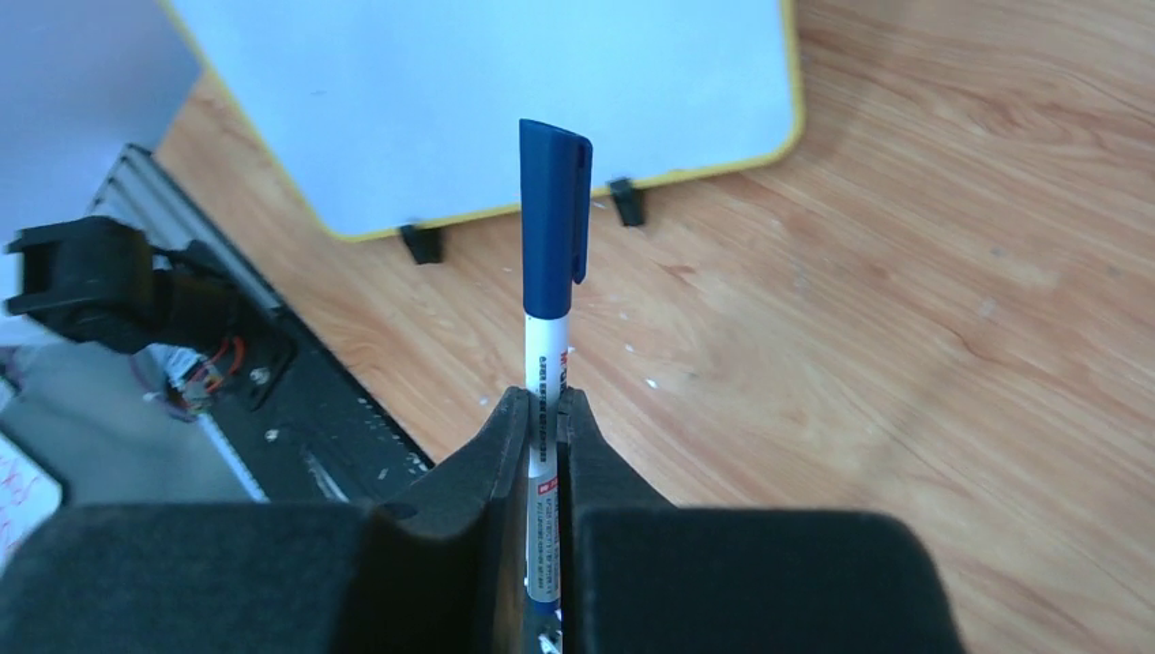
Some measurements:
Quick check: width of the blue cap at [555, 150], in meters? Approx. 0.013 m.
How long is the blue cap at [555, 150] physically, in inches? Approx. 1.6 in.
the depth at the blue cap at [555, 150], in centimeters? Approx. 11.1 cm.
